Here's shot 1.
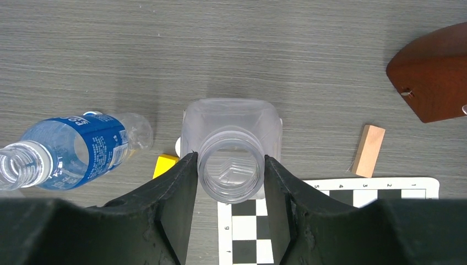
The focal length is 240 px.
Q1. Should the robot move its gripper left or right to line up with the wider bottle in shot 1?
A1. left

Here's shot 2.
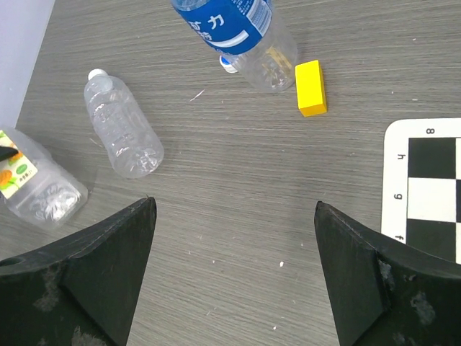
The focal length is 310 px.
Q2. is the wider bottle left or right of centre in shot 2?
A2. left

